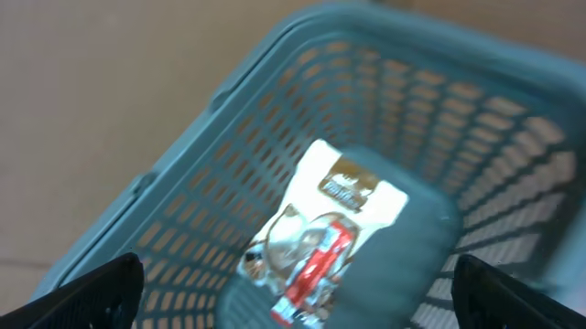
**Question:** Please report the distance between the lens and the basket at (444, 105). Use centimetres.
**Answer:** 29.7 centimetres

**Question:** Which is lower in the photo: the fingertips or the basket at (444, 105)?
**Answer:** the fingertips

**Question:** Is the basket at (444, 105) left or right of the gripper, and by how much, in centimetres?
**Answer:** 15.1 centimetres right

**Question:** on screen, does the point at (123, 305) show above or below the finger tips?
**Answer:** below

